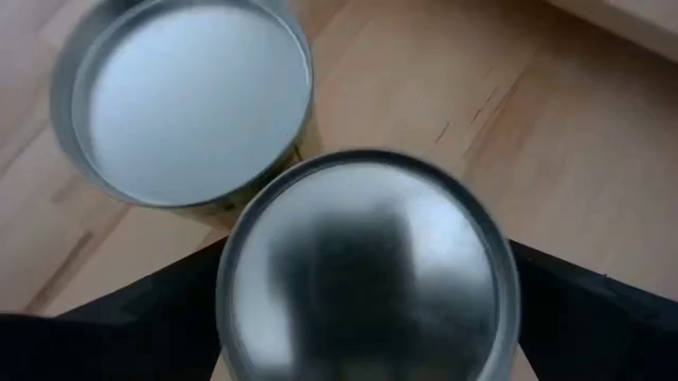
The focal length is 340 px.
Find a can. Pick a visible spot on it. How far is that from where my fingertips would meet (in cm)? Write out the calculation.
Where the fingertips would meet: at (373, 253), depth ≈ 11.0 cm
Can: at (182, 78), depth ≈ 8.4 cm
Ahead = object depth - fingertip depth = 8.4 - 11.0 = -2.6 cm
Right of the fingertips ≈ -4.9 cm
Down from the fingertips ≈ -4.7 cm
Total distance = √(ahead² + right² + down²) = √((-2.6)² + (-4.9)² + (-4.7)²) = 7.3 cm
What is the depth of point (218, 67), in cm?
8.4
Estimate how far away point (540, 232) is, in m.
0.17
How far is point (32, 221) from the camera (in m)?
0.17
